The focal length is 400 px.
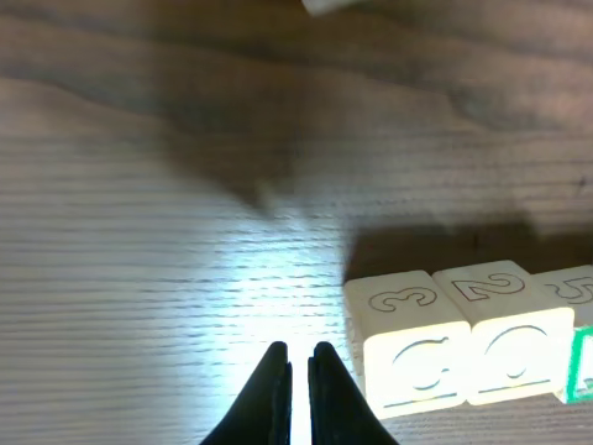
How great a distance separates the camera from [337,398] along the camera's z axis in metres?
0.069

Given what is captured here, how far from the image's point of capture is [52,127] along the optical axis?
110 mm

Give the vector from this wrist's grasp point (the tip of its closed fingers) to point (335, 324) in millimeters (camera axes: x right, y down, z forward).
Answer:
(14, 2, 45)

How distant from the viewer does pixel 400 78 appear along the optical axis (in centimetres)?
11.4

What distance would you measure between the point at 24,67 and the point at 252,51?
0.196 feet

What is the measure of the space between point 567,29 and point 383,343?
4.05 inches

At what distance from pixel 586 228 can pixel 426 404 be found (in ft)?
0.270

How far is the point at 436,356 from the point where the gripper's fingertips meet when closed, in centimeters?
4.2

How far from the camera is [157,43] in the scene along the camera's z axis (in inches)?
4.14

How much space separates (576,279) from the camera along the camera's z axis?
133mm

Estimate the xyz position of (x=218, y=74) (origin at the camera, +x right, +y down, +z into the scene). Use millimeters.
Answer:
(-21, -40, 109)

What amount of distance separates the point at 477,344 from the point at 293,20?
101 mm

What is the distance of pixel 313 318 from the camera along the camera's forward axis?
13.8 centimetres

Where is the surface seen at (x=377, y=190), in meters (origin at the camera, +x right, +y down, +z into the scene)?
(0.025, -0.010, 0.125)

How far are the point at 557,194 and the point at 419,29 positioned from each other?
71mm

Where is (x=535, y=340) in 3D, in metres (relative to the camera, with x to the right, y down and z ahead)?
(0.067, 0.033, 0.112)

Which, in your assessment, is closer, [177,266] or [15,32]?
[15,32]

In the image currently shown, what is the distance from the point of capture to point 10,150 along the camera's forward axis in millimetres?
111

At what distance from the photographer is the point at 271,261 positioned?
129 mm

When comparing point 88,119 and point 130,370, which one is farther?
point 130,370

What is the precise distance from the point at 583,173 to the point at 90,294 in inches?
6.44

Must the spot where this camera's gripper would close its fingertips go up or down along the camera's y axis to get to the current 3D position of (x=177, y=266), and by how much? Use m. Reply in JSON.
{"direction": "up", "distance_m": 0.020}

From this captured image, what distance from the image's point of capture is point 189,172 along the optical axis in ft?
0.385

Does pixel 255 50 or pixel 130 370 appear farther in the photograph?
pixel 130 370

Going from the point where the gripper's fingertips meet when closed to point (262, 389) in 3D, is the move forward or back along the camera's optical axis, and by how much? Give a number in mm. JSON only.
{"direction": "back", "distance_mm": 23}
